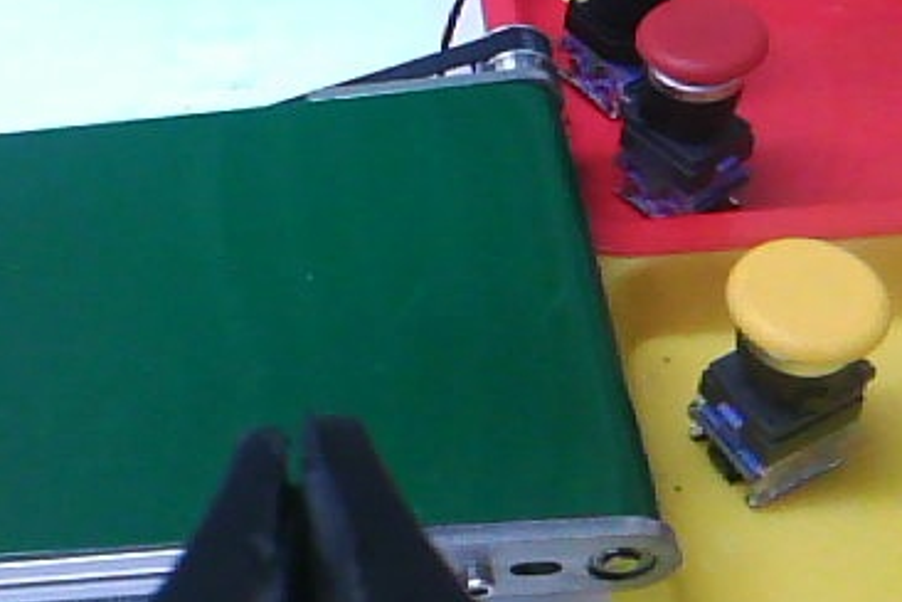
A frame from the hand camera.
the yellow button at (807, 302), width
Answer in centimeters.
3.5 centimetres
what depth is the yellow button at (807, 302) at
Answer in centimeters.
29.6 centimetres
